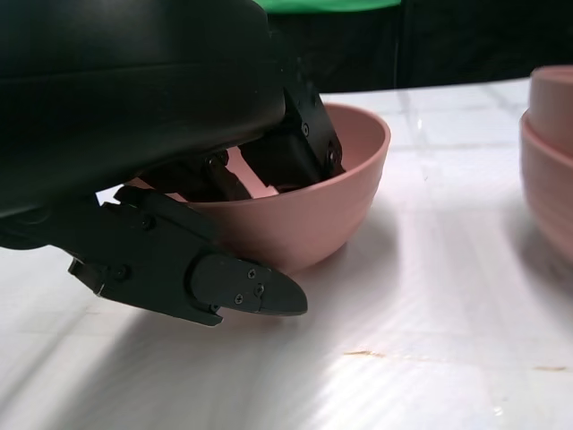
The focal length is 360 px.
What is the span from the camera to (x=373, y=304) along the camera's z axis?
15.2cm

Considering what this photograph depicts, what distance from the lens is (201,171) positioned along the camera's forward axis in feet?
0.430

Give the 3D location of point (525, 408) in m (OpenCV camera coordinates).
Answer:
(0.071, 0.059, 0.107)

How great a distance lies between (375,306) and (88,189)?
0.395 ft

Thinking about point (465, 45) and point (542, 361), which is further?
point (465, 45)

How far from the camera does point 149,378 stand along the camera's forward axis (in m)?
0.136

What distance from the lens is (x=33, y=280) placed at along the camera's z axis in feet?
0.650

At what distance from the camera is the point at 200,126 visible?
0.239 ft

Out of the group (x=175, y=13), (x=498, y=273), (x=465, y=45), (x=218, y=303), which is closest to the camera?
(x=175, y=13)

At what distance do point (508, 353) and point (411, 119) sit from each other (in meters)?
0.277

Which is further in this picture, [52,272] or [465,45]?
[465,45]

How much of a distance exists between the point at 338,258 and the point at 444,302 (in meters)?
0.055

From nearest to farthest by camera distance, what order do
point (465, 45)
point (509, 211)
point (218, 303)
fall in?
point (218, 303), point (509, 211), point (465, 45)

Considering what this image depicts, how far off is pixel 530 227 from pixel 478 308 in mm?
72

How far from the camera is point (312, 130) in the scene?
0.122 meters

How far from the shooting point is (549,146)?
12.1cm

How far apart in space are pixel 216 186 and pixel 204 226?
0.128ft

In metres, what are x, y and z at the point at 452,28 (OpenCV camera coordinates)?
(0.306, -0.356, 0.668)

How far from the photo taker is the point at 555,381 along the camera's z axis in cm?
11.4

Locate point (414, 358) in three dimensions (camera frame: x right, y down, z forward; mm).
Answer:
(44, 51, 126)

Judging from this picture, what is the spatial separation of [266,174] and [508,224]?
14.1cm

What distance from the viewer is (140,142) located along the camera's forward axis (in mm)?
64

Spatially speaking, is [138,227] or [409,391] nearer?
[138,227]
